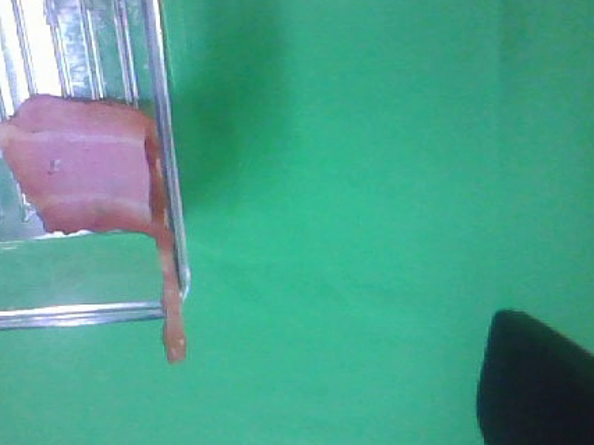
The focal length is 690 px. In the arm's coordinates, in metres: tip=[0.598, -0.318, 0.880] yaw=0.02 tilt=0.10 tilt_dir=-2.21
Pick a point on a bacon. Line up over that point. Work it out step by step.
Bacon: at (81, 156)
Spot straight below the gripper: (246, 99)
Gap right in the picture ≈ -0.056 m
Gap up in the picture ≈ -0.017 m
Picture right, in the arm's axes = (cos(yaw), sin(yaw)) = (cos(0.02), sin(0.02)) = (1.000, 0.020)
Picture up, in the arm's axes = (-sin(yaw), cos(yaw)) = (-0.020, 1.000)
Move = gap right · picture right + gap up · picture up = -0.056 · (1.000, 0.020) + (-0.017) · (-0.020, 1.000) = (-0.056, -0.018) m
New position = tip + move = (0.598, -0.318) + (-0.056, -0.018) = (0.542, -0.336) m
Distance to move = √((-0.056)² + (-0.018)²) = 0.059 m
Lined up to begin with (within 0.02 m)? 0.059 ≥ 0.02, so no
